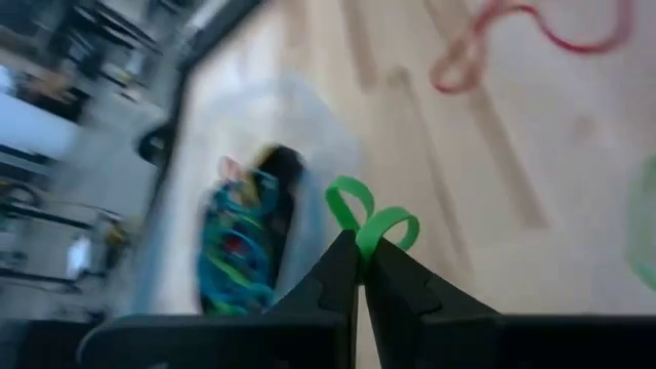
Q1. From the camera, how far is the point at 237,110? Reply in plain English.
A1. Roughly 42 cm from the viewpoint.

Q2. Which of these is closer to the viewer: the point at 625,214 or the point at 237,70? Reply in plain English.
A2. The point at 625,214, by the look of it.

Q3. What depth would a depth sensor at the camera report for the point at 252,209? Reply in plain English.
A3. 24 cm or so.

